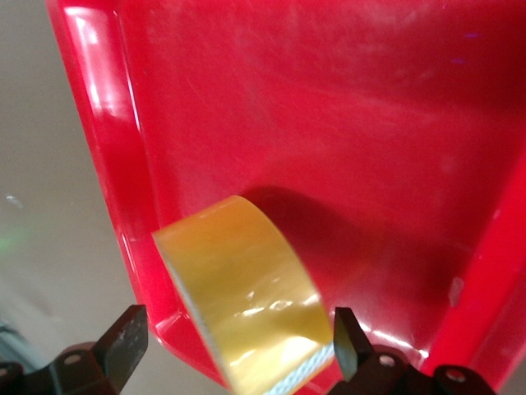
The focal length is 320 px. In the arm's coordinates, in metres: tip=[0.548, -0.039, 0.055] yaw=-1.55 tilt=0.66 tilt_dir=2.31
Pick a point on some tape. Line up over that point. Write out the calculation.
Tape: at (246, 288)
Going straight down, the gripper lands at: (244, 314)
Gap right in the image ≈ 0.007 m
Gap up in the image ≈ 0.027 m
Image right, in the arm's axes = (cos(yaw), sin(yaw)) = (cos(-1.55), sin(-1.55)) = (0.021, -1.000)
Image up, in the arm's axes = (-sin(yaw), cos(yaw)) = (1.000, 0.021)
Move = gap right * image right + gap up * image up = 0.007 * (0.021, -1.000) + 0.027 * (1.000, 0.021) = (0.027, -0.006) m
New position = tip + move = (0.548, -0.039) + (0.027, -0.006) = (0.575, -0.045) m
Length of the move = sqrt(0.027^2 + (-0.006)^2) = 0.028 m
Already lined up (within 0.02 m)? 0.028 >= 0.02, so no
